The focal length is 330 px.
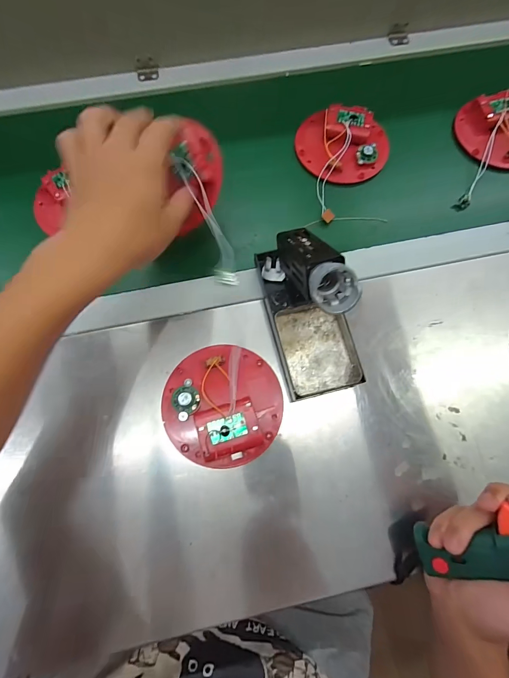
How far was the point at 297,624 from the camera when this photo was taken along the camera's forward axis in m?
0.381

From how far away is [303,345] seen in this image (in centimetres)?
35.1

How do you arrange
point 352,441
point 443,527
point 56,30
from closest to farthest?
point 443,527 < point 56,30 < point 352,441

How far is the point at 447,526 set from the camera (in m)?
0.268

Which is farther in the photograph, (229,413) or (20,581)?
(20,581)

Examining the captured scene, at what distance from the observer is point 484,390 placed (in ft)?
1.148

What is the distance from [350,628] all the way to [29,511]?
1.300 feet

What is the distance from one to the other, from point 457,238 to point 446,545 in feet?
1.097

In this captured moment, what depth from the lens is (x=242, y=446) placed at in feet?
1.029

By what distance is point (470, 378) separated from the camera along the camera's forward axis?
0.361m

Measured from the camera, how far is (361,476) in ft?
1.898

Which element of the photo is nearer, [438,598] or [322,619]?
[438,598]

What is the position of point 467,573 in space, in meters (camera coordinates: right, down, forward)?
(0.168, 0.185, 0.260)

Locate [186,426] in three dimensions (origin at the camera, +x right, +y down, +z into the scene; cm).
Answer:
(-6.9, 8.9, 33.5)

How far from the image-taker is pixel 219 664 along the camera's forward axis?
0.347 metres

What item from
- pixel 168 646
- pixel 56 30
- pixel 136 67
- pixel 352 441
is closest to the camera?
pixel 168 646

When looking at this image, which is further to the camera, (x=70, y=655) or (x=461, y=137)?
(x=461, y=137)

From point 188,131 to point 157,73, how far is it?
0.245 meters

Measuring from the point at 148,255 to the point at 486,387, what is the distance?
365mm

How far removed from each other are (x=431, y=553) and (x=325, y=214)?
0.366m

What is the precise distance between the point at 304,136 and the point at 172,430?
0.410 meters

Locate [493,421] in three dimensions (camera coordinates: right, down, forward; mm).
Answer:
(249, 86, 345)

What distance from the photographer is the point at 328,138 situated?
43.8 cm
